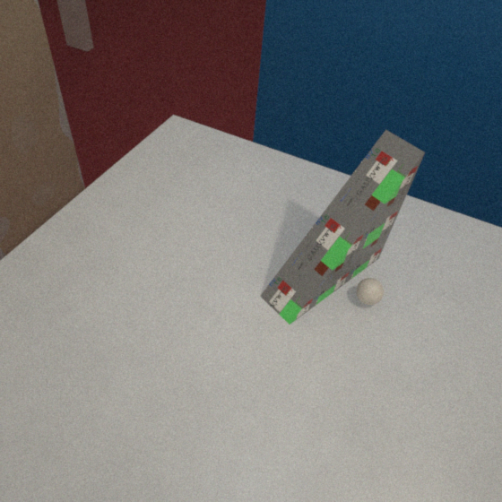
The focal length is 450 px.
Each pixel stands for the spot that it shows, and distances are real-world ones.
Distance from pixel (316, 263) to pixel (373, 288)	6.0 cm
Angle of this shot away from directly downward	42°
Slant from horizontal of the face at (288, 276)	46°
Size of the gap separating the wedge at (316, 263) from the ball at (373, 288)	1.3 cm
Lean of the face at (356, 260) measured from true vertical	0°
